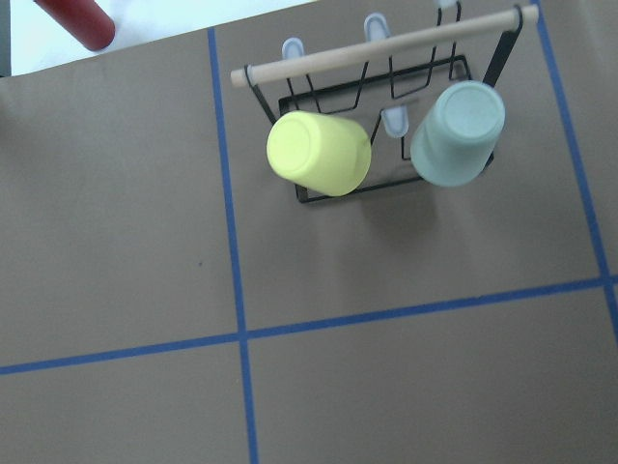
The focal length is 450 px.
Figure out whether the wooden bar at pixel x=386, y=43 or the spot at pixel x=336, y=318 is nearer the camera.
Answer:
wooden bar at pixel x=386, y=43
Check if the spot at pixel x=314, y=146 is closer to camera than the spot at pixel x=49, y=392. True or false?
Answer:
true
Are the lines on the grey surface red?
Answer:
No, they're blue.
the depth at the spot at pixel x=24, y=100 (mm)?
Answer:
622
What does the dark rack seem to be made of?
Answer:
Black metal wire.
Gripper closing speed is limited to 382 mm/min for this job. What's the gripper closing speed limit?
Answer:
The gripper closing speed limit is 382 mm/min.
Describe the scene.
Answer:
A black wire rack with a pale bar along it sits on a grey surface marked with blue lines. A yellow-green cup-like object and a pale blue-green one lie against the rack. Part of a red object shows in the top left corner.
